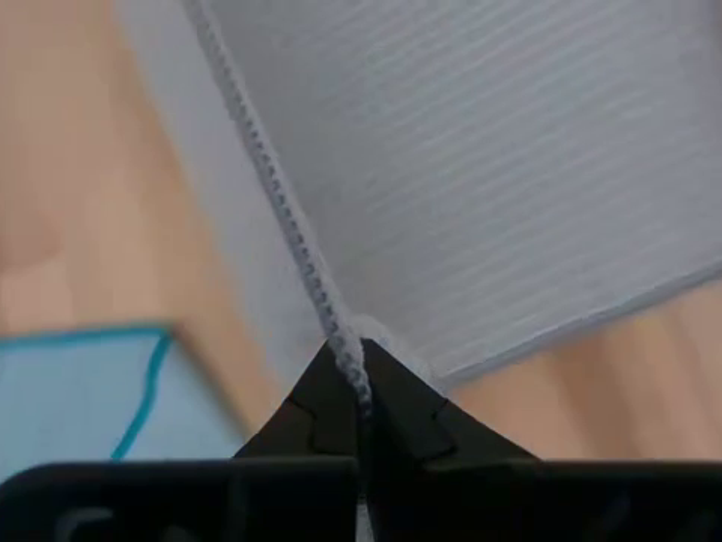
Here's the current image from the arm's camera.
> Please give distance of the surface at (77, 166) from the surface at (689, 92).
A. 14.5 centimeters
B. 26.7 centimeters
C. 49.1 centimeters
B. 26.7 centimeters
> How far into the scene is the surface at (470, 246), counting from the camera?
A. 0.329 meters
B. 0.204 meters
B. 0.204 meters
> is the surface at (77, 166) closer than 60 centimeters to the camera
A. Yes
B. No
A. Yes
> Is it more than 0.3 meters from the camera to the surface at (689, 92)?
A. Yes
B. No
B. No
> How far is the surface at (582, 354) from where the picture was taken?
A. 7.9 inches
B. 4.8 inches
A. 7.9 inches
